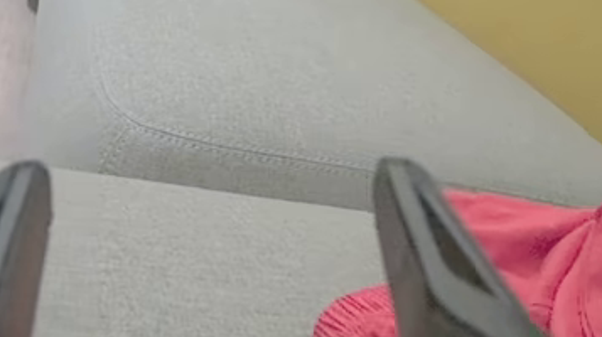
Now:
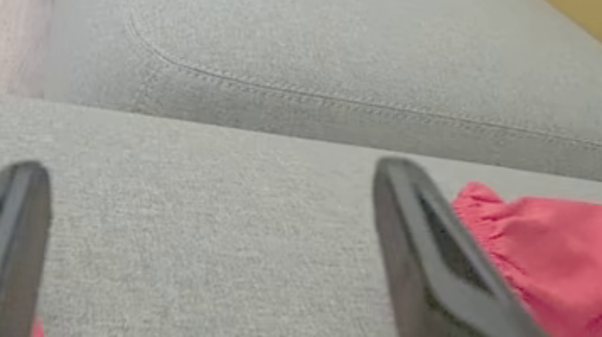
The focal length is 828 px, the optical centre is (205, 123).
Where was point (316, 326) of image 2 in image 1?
out of view
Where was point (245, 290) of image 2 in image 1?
out of view
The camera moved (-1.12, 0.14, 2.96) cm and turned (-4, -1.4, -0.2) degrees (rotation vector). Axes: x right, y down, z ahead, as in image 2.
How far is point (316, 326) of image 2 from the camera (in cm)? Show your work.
In image 1: out of view, so can't triangulate
Depth ≈ 27.8 cm
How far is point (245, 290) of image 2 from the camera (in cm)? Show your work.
In image 1: out of view, so can't triangulate
Depth ≈ 28.6 cm
